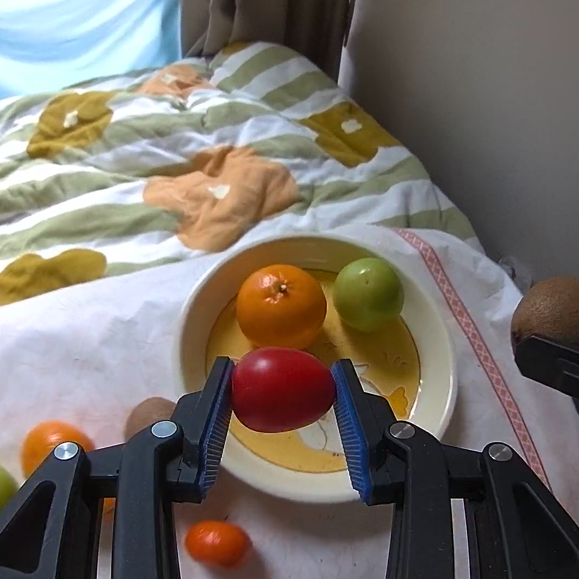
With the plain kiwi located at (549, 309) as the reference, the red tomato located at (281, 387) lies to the left in the picture.
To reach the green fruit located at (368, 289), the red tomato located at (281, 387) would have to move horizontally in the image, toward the right.
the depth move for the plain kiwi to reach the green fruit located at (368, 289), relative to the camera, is farther
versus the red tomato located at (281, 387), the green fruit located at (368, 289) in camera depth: farther
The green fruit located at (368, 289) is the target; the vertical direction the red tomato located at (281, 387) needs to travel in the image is up.
